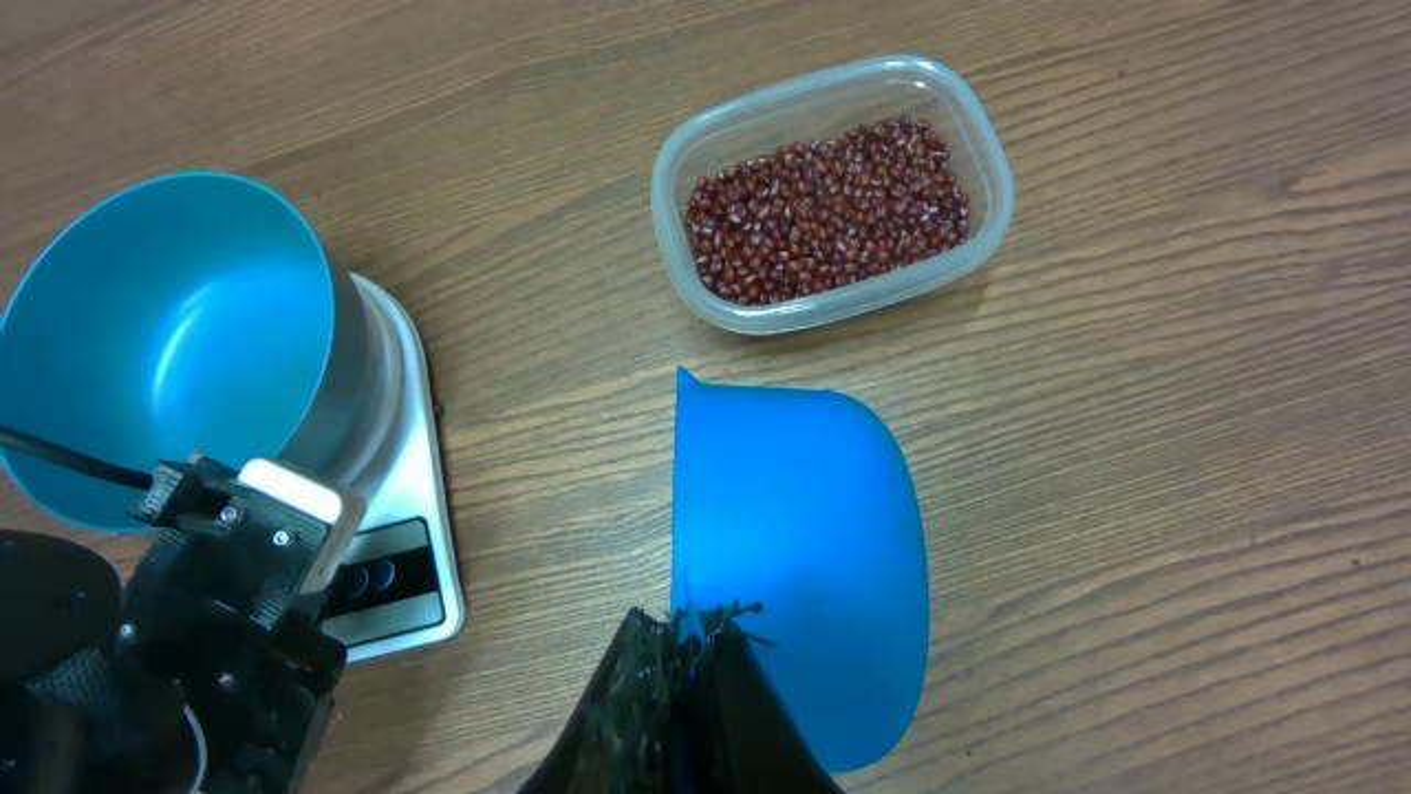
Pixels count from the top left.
Width of the bowl near x=841, y=98 greater than 0.1 metres?
=> yes
